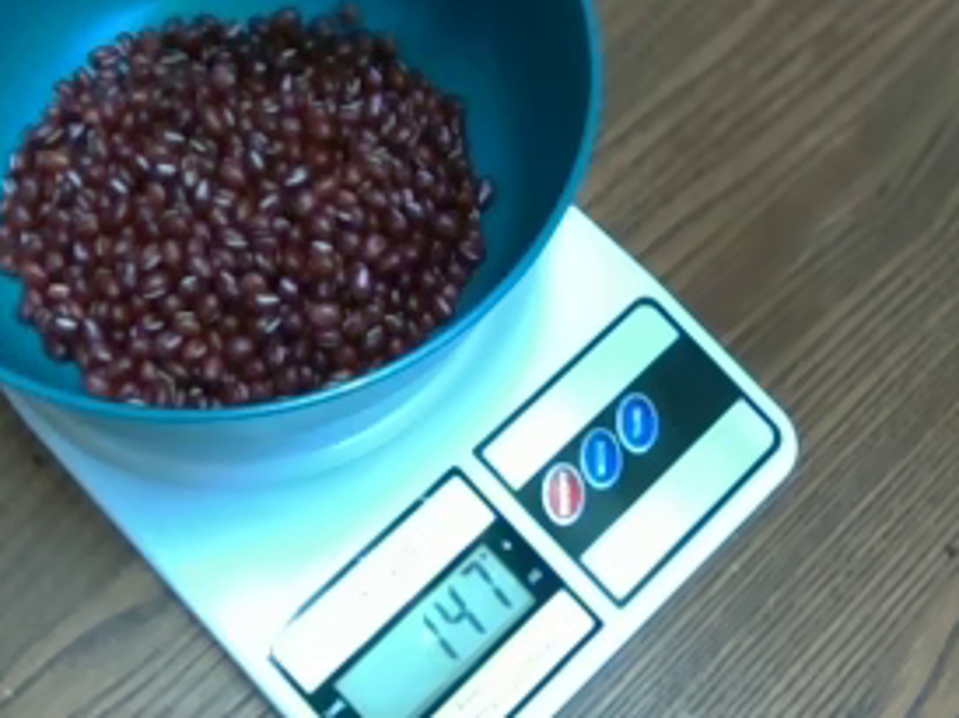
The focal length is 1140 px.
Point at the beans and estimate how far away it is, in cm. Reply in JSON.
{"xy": [232, 194], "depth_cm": 27.7}
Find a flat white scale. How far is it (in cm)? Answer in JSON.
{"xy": [687, 474], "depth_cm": 30.5}
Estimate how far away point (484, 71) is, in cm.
29.8
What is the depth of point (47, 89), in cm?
30.0
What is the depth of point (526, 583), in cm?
29.3
